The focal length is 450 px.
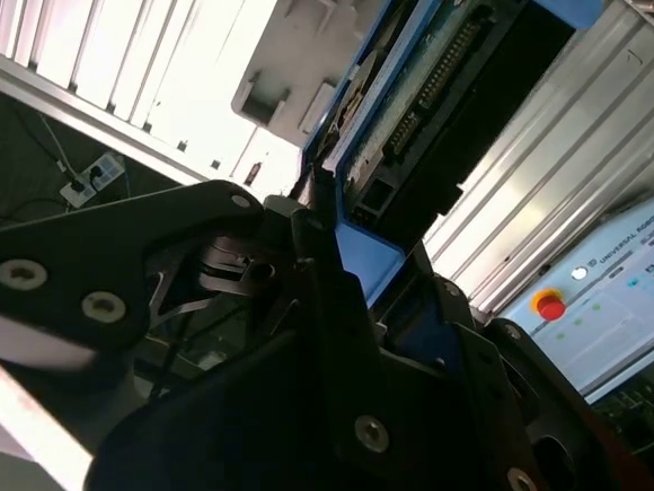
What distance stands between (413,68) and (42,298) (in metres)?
0.109

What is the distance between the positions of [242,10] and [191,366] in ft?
5.138

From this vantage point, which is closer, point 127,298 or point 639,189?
point 127,298

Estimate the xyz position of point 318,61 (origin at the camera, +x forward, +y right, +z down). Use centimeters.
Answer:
(42.5, -0.8, -17.5)

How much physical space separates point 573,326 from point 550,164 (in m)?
0.217

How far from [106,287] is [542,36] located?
10.5 centimetres

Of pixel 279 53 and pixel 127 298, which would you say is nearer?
pixel 127 298

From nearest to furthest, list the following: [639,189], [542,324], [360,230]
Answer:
[360,230] < [639,189] < [542,324]

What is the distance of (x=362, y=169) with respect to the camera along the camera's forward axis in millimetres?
132

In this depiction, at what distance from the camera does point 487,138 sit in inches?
4.44

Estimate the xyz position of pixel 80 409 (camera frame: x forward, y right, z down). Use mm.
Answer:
(62, -34, 23)

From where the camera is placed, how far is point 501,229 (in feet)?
1.735

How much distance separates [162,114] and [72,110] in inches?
3.73

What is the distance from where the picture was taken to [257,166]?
49.6cm

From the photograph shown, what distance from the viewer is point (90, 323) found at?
0.064m

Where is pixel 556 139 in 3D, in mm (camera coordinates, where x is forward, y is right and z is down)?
(470, 244, -113)

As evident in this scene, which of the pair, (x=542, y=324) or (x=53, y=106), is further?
(x=542, y=324)

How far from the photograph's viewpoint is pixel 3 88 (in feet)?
1.480

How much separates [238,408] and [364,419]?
0.74 inches

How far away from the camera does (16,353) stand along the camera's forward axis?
0.062m

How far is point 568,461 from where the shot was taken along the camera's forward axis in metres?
0.092

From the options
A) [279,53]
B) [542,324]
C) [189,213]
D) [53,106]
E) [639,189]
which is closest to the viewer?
[189,213]

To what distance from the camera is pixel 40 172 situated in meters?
1.386
